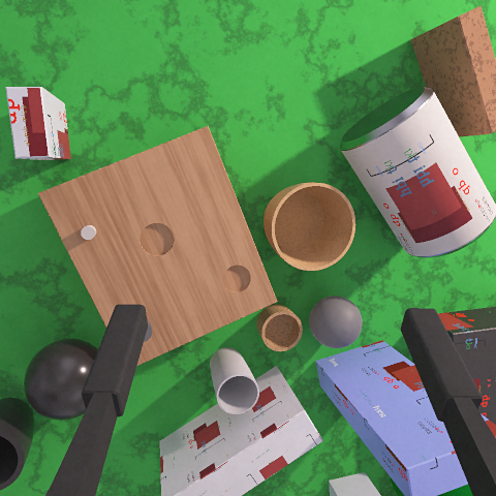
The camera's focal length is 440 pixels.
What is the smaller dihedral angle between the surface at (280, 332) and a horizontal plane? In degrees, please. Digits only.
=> 1
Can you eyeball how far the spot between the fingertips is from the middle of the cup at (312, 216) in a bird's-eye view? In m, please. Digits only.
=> 0.075
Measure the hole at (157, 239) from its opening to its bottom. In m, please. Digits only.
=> 0.003
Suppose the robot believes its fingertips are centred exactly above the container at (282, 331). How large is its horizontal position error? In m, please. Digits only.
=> 0.101
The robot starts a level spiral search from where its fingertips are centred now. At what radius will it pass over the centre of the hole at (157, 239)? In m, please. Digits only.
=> 0.037
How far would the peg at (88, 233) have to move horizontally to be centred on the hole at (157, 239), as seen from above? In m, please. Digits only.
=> 0.044
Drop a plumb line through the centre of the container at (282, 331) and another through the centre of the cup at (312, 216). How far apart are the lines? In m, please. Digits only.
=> 0.089
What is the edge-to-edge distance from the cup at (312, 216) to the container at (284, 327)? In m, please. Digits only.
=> 0.041
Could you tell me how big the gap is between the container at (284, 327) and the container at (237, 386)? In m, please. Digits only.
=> 0.021
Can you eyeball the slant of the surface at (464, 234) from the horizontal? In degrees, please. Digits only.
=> 16
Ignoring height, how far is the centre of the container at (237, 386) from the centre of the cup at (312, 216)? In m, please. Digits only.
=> 0.134
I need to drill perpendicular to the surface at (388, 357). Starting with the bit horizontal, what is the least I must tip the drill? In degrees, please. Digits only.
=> 0
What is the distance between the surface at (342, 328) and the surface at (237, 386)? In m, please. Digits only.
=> 0.098
